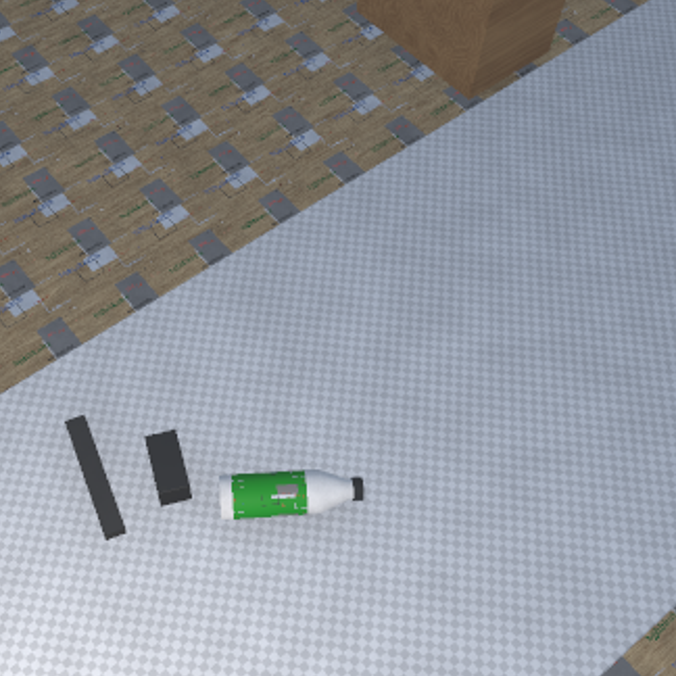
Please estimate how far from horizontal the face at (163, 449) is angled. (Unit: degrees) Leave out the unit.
0
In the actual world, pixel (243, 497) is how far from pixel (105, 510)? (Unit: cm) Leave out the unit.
17.8
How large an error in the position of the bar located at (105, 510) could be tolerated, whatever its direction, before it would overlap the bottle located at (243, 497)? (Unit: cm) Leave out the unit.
12.0
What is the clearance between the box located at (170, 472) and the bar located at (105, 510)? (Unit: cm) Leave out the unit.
5.1
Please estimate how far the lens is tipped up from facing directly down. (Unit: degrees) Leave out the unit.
34
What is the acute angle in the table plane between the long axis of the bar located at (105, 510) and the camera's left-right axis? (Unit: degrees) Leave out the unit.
65
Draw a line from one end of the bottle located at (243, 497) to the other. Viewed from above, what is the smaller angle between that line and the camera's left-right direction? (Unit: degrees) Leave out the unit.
6
